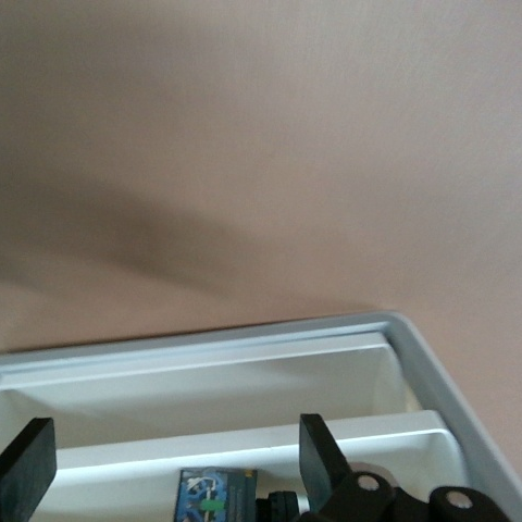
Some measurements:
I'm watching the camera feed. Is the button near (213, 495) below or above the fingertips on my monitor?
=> below
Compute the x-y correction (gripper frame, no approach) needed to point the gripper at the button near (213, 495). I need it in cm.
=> right: 1.4 cm, down: 5.7 cm
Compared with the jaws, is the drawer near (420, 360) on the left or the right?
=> right
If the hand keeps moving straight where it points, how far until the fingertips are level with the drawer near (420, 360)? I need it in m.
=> approx. 0.073 m
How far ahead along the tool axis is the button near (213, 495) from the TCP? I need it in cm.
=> approx. 4.1 cm
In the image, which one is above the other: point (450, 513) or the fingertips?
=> the fingertips
